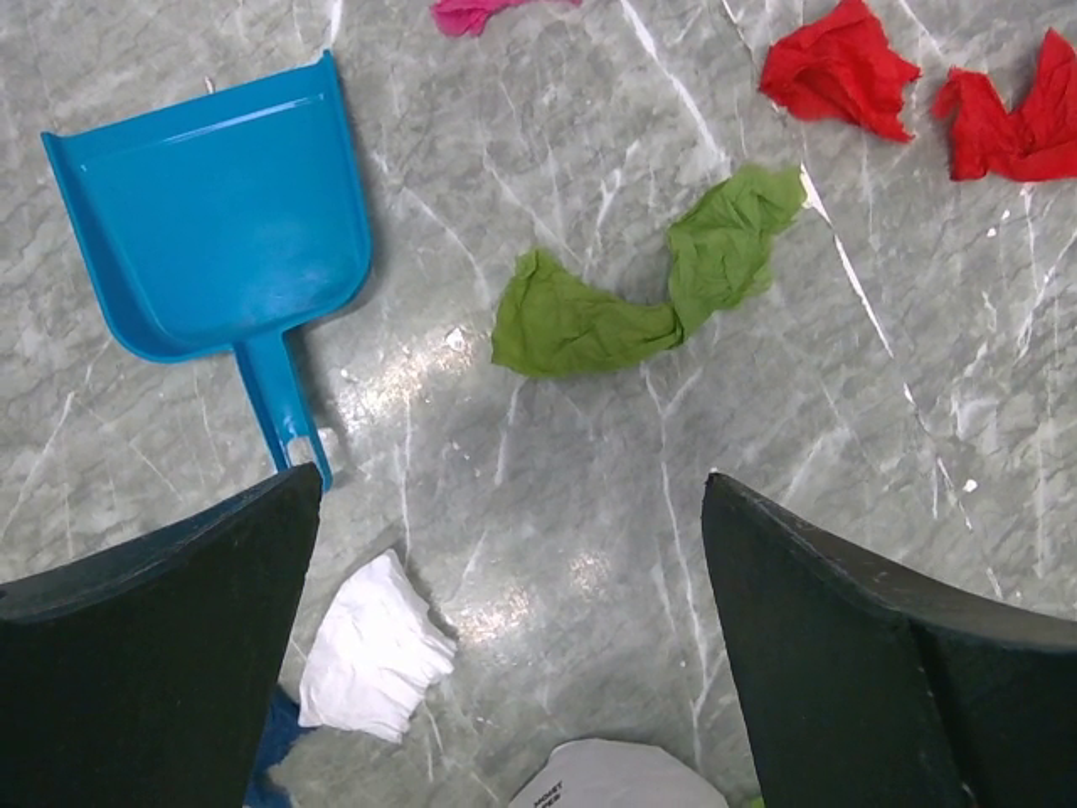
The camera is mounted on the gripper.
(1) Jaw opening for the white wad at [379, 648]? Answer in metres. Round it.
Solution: 0.06 m
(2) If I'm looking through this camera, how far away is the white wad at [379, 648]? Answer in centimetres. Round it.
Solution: 30 cm
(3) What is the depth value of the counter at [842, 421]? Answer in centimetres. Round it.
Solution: 31 cm
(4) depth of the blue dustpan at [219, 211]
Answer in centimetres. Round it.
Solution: 29 cm
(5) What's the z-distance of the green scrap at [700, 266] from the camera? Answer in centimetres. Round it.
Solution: 29 cm
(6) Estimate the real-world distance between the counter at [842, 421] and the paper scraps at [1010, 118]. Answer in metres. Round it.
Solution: 0.15 m
